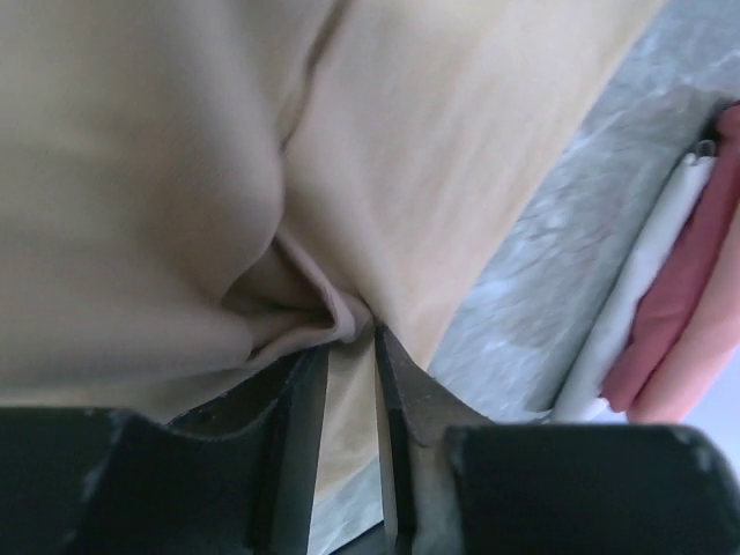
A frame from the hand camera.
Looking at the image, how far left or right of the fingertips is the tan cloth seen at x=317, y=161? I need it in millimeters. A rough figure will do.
8 mm to the left

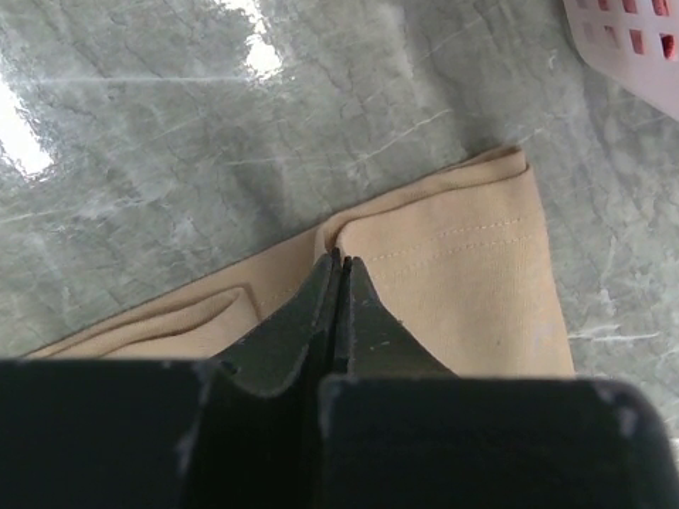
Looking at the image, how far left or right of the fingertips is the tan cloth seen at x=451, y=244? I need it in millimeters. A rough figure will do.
33 mm to the right

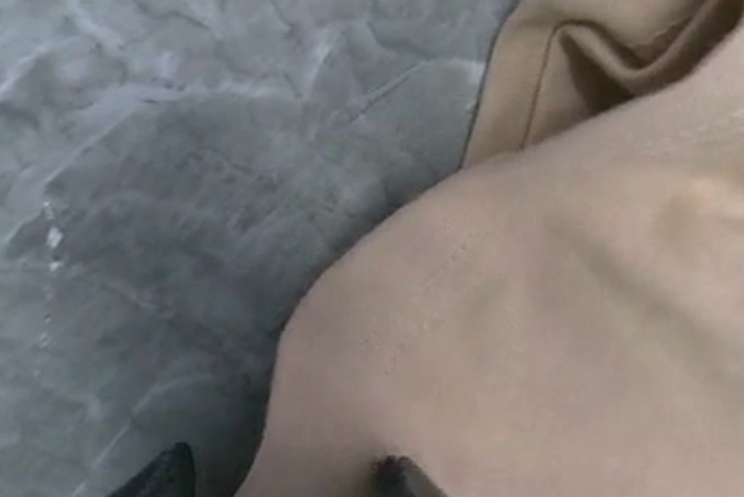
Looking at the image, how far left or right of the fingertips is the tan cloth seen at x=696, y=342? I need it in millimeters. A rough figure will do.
80 mm to the right

